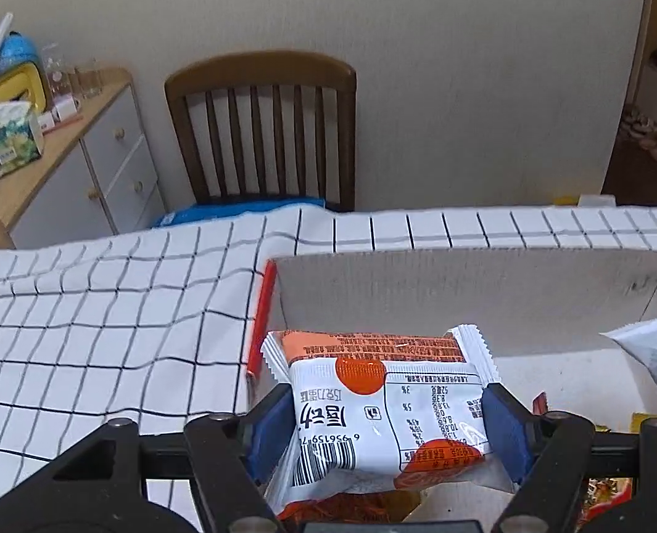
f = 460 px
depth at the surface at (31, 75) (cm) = 74.4
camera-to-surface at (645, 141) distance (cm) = 208.7
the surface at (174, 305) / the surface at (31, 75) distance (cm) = 72.4
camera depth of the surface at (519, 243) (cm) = 43.3
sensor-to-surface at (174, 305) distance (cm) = 40.9
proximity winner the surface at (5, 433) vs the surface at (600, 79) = surface at (5, 433)
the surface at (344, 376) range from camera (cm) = 13.6
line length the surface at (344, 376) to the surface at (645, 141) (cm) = 273.6
